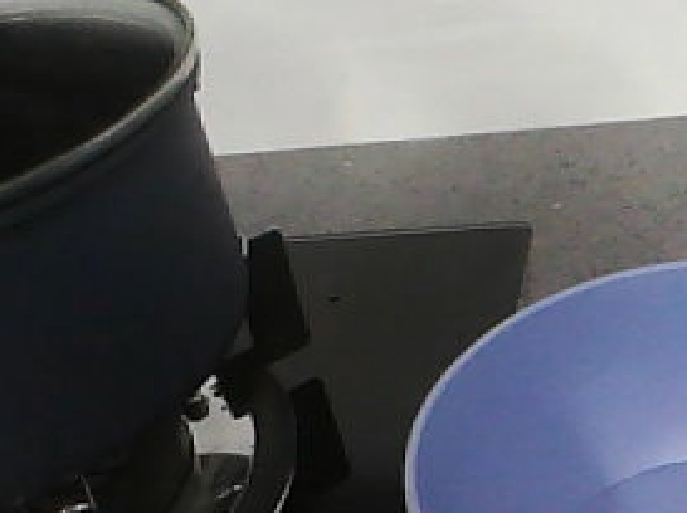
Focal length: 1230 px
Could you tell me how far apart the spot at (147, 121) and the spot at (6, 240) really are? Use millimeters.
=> about 50 millimeters
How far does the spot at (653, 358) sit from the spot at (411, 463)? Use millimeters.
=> about 98 millimeters
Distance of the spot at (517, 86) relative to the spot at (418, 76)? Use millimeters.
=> about 49 millimeters
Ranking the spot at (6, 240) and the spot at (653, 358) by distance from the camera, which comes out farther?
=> the spot at (653, 358)
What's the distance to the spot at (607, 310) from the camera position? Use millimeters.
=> about 359 millimeters
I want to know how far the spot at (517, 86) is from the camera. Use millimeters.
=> about 601 millimeters
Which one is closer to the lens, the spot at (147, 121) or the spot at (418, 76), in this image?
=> the spot at (147, 121)
